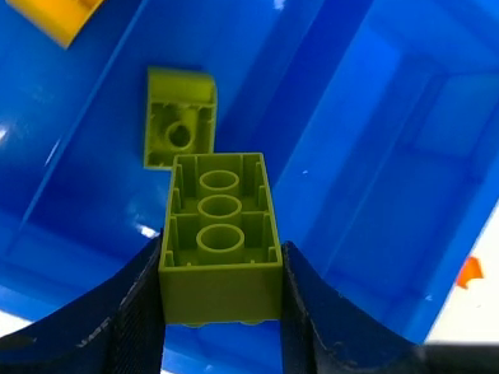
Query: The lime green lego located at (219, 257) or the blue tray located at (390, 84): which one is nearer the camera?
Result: the lime green lego
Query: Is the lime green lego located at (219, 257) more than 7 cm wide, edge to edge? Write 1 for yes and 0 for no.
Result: 0
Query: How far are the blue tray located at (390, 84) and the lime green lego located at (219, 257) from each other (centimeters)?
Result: 19.9 cm
